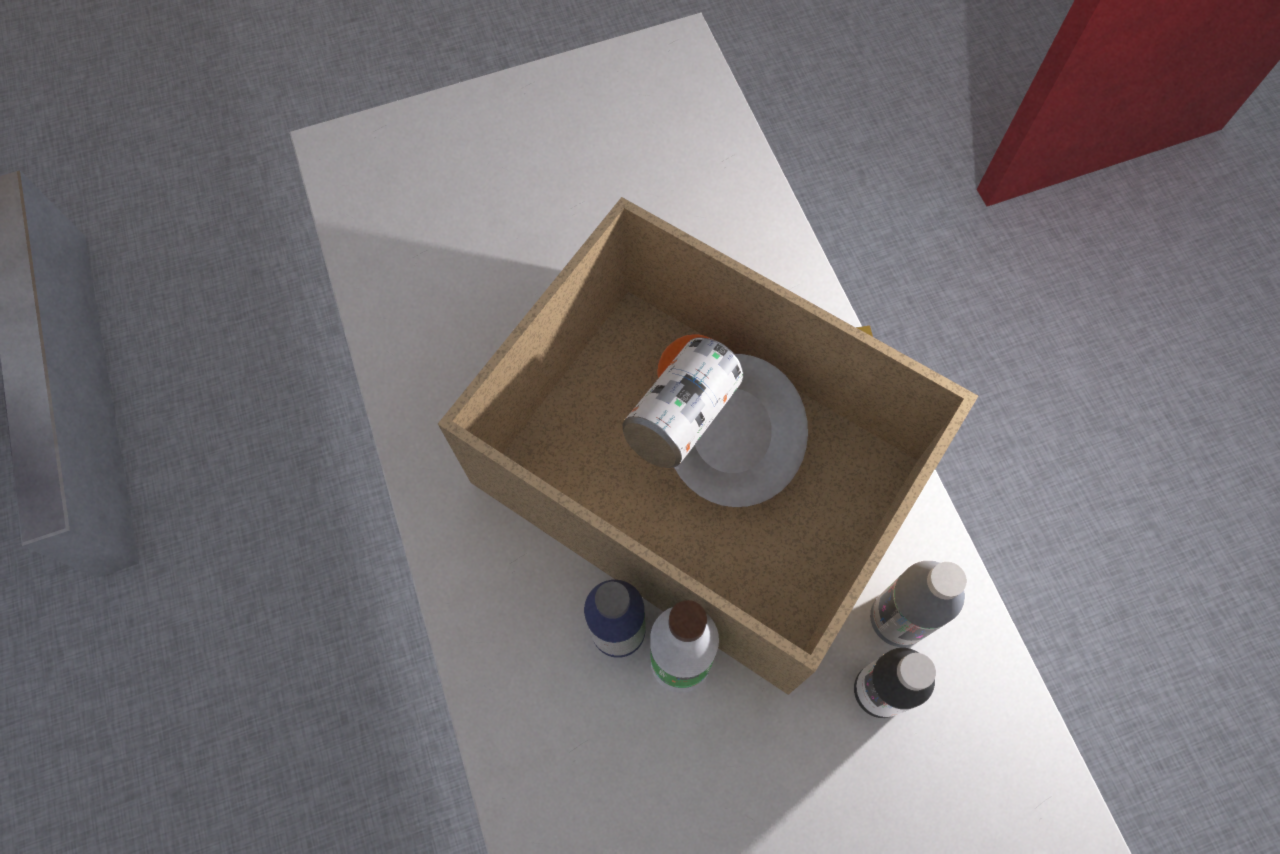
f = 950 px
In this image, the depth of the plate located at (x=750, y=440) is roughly nine hundred ninety-seven millimetres.
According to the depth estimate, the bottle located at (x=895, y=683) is eight hundred twenty-five millimetres from the camera.
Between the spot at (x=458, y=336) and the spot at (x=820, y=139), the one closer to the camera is the spot at (x=458, y=336).
